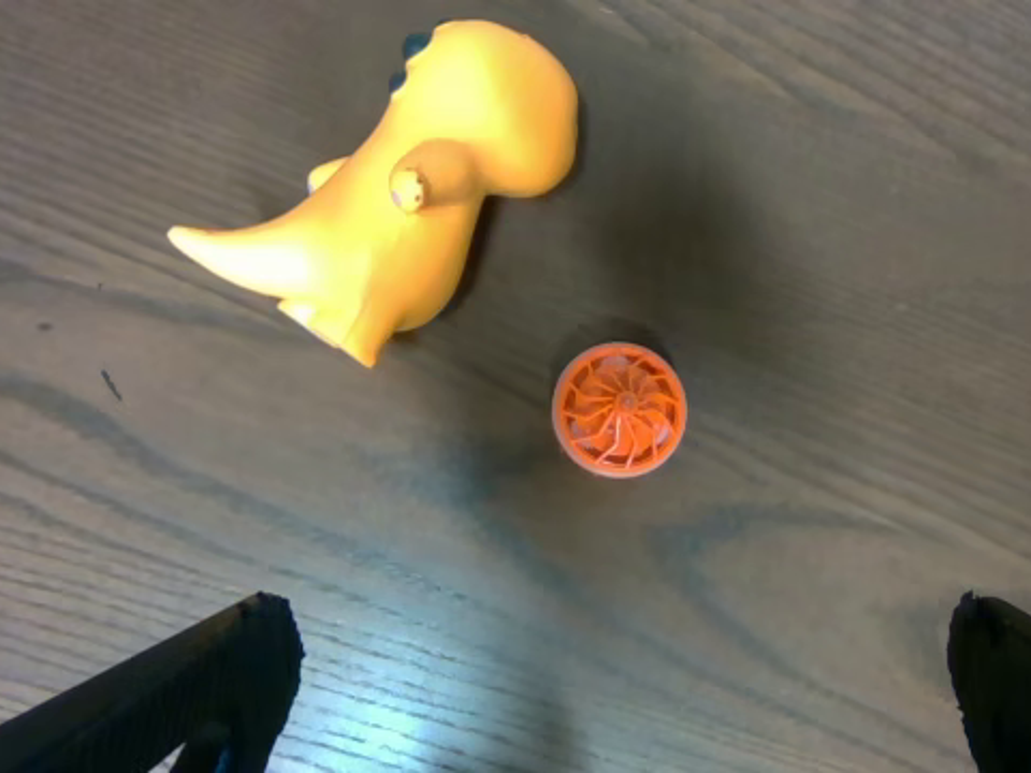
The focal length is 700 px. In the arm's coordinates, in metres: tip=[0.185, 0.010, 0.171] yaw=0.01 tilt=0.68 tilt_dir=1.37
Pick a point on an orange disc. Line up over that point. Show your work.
Orange disc: at (619, 411)
Going straight down, the gripper lands at: (537, 565)
Offset right in the picture: about 0.027 m
Offset up in the picture: about 0.058 m
Picture right, in the arm's axes = (cos(yaw), sin(yaw)) = (cos(0.01), sin(0.01)) = (1.000, 0.010)
Picture up, in the arm's axes = (-sin(yaw), cos(yaw)) = (-0.010, 1.000)
Move = offset right * picture right + offset up * picture up = 0.027 * (1.000, 0.010) + 0.058 * (-0.010, 1.000) = (0.026, 0.058) m
Goal = tip + move = (0.185, 0.010) + (0.026, 0.058) = (0.211, 0.068) m
Distance to move = sqrt(0.026^2 + 0.058^2) = 0.064 m
Lined up already (within 0.02 m)? 0.064 >= 0.02, so no
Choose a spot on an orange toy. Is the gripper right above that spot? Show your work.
Orange toy: at (357, 256)
Going straight down, the gripper lands at: (537, 565)
Offset right in the picture: about -0.065 m
Offset up in the picture: about 0.100 m
Picture right, in the arm's axes = (cos(yaw), sin(yaw)) = (cos(0.01), sin(0.01)) = (1.000, 0.010)
Picture up, in the arm's axes = (-sin(yaw), cos(yaw)) = (-0.010, 1.000)
Move = offset right * picture right + offset up * picture up = -0.065 * (1.000, 0.010) + 0.100 * (-0.010, 1.000) = (-0.066, 0.099) m
Goal = tip + move = (0.185, 0.010) + (-0.066, 0.099) = (0.119, 0.109) m
Distance to move = sqrt((-0.066)^2 + 0.099^2) = 0.119 m
Lined up (within 0.02 m)? 0.119 >= 0.02, so no
